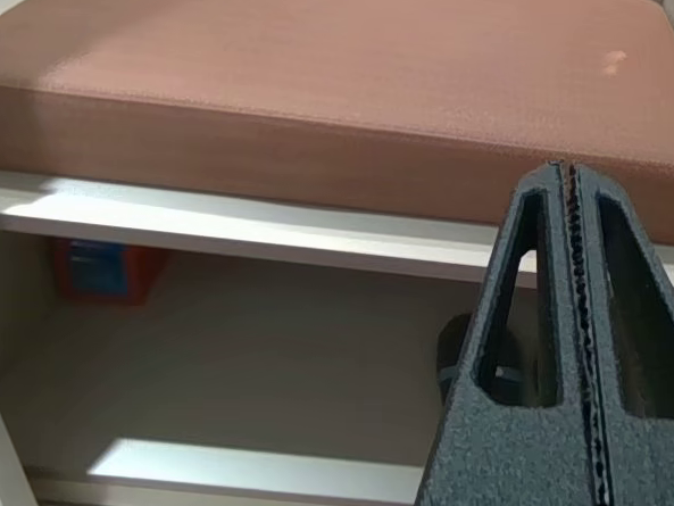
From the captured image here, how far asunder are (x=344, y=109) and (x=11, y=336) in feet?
1.81

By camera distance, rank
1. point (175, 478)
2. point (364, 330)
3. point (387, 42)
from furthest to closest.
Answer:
point (364, 330) → point (175, 478) → point (387, 42)

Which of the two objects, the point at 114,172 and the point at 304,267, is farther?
the point at 304,267

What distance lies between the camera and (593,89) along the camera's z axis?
2.121 feet

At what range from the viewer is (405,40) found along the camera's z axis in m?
0.72

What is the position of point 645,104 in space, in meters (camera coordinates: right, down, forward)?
(0.285, -0.138, 0.630)

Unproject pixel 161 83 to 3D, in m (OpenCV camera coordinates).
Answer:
(-0.137, -0.139, 0.635)

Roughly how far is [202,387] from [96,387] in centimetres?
12.2

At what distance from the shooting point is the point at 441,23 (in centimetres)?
75.6

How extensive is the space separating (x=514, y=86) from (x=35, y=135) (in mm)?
409

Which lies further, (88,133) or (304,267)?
(304,267)

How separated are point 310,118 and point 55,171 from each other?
0.23 m

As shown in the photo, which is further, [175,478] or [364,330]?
[364,330]

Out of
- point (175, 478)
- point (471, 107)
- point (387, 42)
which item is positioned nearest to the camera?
point (471, 107)

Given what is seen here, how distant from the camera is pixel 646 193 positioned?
0.58 meters

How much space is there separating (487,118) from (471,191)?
0.208 feet

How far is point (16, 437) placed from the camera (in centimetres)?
90.1

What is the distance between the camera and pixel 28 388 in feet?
3.12

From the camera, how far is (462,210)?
2.060 feet

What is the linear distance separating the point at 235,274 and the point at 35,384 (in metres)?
0.28

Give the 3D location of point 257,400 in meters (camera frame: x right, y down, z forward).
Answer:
(-0.088, 0.179, 0.928)

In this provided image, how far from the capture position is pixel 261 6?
76.9 centimetres

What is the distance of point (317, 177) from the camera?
636 millimetres
